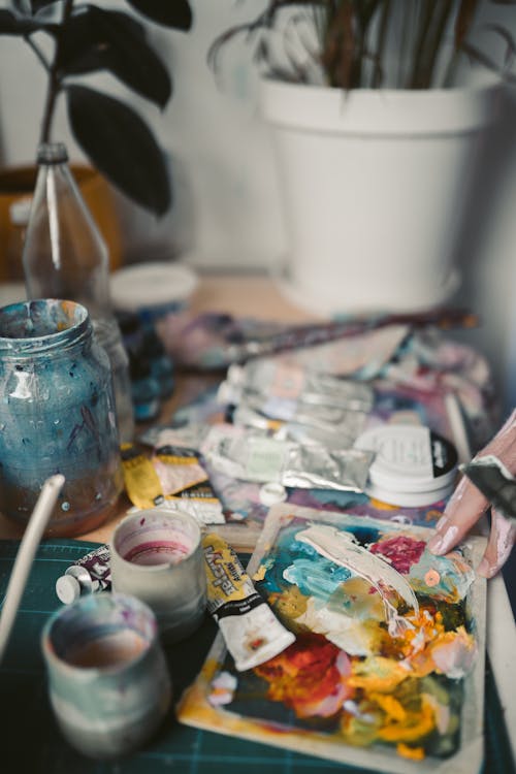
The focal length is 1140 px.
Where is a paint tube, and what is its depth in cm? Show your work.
Pixel: (285, 460)
Edge pixels: (202, 448), (367, 473)
Size in the image = √((367 − 202)² + (473 − 448)²) = 167 px
True size ≈ 11.1 cm
Distance = focal length × true size ÷ size in the image = 1140 × 11.1 ÷ 167 = 75.8 cm
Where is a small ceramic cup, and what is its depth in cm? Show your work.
Pixel: (105, 673)
Edge pixels: (97, 594), (116, 758)
Size in the image = √((116 − 97)² + (758 − 594)²) = 165 px
True size ≈ 8.3 cm
Distance = focal length × true size ÷ size in the image = 1140 × 8.3 ÷ 165 = 57.3 cm
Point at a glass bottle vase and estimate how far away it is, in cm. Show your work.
Pixel: (74, 264)
Edge pixels: (39, 147), (132, 438)
Size in the image = √((132 − 39)² + (438 − 147)²) = 305 px
True size ≈ 22.4 cm
Distance = focal length × true size ÷ size in the image = 1140 × 22.4 ÷ 305 = 83.7 cm
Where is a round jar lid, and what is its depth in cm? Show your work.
Pixel: (410, 459)
Edge pixels: (355, 442), (455, 475)
Size in the image = √((455 − 355)² + (475 − 442)²) = 105 px
True size ≈ 6.9 cm
Distance = focal length × true size ÷ size in the image = 1140 × 6.9 ÷ 105 = 74.9 cm
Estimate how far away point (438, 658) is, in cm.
62.2
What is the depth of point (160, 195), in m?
0.89
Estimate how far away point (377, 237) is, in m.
0.94
